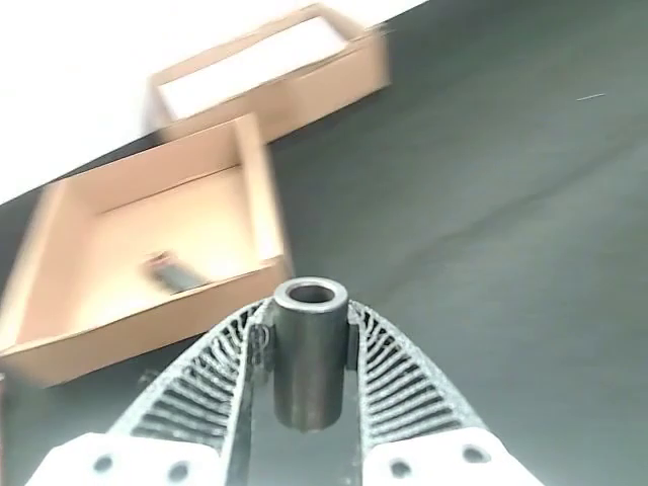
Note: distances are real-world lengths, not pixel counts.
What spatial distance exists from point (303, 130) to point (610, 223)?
24.4cm

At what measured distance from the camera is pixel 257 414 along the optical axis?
0.23 metres

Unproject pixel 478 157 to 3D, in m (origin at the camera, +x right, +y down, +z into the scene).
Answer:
(0.101, -0.060, 0.319)

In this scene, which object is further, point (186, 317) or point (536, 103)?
point (536, 103)

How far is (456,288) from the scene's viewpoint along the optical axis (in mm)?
253

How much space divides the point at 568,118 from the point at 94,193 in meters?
0.36

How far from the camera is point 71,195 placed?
0.35m

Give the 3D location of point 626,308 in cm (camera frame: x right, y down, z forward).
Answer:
(14.1, 3.1, 22.2)

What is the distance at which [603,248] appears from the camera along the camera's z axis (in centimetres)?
24.7

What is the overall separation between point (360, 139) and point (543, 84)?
5.79 inches

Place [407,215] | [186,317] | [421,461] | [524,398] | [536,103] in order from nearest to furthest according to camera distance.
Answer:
1. [421,461]
2. [524,398]
3. [186,317]
4. [407,215]
5. [536,103]

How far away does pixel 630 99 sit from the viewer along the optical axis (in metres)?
0.32

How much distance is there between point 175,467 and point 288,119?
0.34 metres

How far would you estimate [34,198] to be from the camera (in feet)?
1.42

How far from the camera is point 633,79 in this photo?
336 millimetres

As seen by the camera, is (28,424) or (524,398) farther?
(28,424)

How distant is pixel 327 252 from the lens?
0.29 metres

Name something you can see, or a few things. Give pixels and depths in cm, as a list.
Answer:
- grey metal sleeve [309,358]: 12.0 cm
